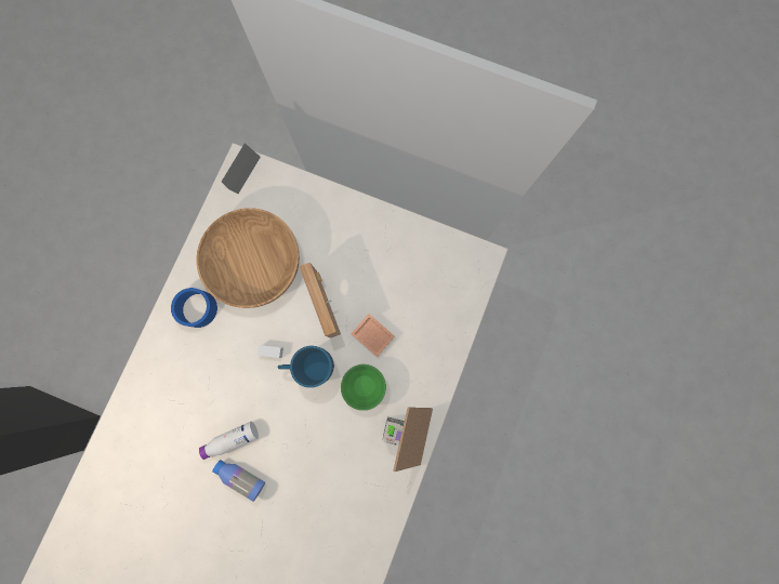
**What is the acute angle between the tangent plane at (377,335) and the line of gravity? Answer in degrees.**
89 degrees

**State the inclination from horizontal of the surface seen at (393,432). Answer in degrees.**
0 degrees

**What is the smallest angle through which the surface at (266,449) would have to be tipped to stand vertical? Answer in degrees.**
90 degrees

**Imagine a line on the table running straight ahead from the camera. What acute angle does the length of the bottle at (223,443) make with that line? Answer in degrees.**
66 degrees

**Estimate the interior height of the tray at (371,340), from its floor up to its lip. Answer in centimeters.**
1 cm

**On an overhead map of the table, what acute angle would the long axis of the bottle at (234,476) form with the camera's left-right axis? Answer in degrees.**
30 degrees

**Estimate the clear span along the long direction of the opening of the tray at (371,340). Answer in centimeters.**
7 cm

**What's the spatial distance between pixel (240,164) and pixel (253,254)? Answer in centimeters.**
23 cm

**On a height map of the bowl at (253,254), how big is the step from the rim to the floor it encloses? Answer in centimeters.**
7 cm

